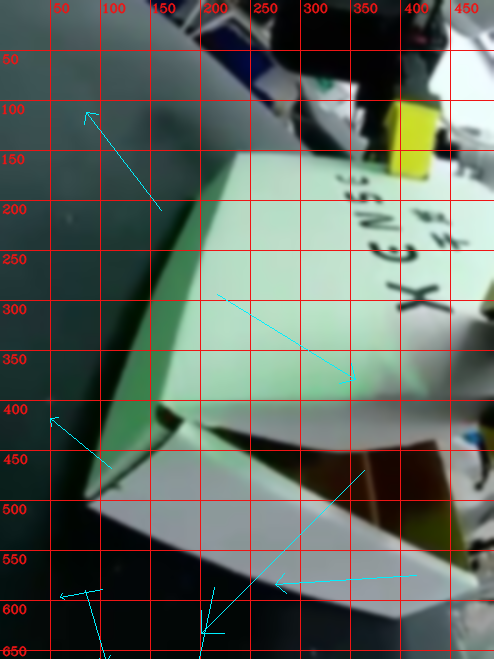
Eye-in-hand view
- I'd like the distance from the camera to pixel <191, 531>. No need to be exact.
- The distance from the camera to pixel <191, 531> is 104 mm.
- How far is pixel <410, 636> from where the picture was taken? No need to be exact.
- The distance between the lens and pixel <410, 636> is 152 mm.
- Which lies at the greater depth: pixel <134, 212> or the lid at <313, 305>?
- As for pixel <134, 212> and the lid at <313, 305>, the farther away is pixel <134, 212>.
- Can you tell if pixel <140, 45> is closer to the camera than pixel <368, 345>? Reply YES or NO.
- NO.
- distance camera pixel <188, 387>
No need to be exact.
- The picture puts pixel <188, 387> at a depth of 85 mm.
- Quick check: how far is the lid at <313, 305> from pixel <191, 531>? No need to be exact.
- The lid at <313, 305> and pixel <191, 531> are 64 mm apart.
